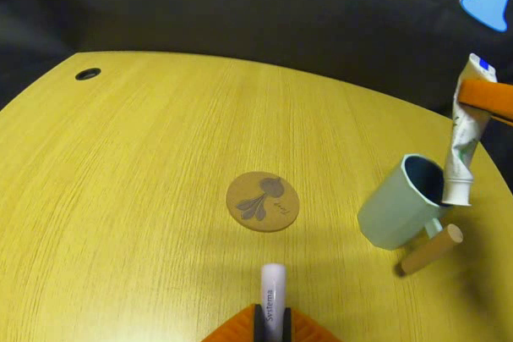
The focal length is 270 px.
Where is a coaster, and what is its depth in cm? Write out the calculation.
Pixel: (260, 198)
Endpoints: (227, 193), (298, 210)
Apparent size = √((298 − 227)² + (210 − 193)²) = 73 px
Physical size ≈ 8.5 cm
Distance = focal length × physical size / apparent size = 270 × 8.5 / 73 = 31.4 cm
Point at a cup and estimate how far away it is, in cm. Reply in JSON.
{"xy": [402, 208], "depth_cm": 24.9}
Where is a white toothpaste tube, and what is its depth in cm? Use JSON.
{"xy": [470, 118], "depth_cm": 19.0}
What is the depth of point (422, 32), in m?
0.449
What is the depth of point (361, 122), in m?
0.493
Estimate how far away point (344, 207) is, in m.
0.333
